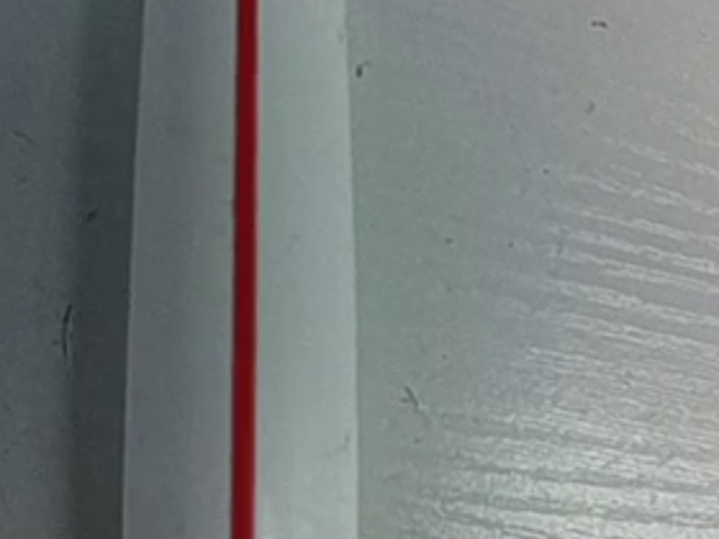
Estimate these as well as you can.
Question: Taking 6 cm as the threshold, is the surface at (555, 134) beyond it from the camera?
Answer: Yes

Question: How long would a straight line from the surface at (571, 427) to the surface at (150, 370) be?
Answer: 5.4 cm

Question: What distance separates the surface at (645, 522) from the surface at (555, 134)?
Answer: 5.4 cm

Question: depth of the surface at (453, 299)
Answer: 11.3 cm

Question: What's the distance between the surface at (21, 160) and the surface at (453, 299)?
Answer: 5.9 cm

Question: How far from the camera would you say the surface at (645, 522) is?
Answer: 11.0 cm

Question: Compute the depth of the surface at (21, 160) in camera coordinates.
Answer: 10.8 cm

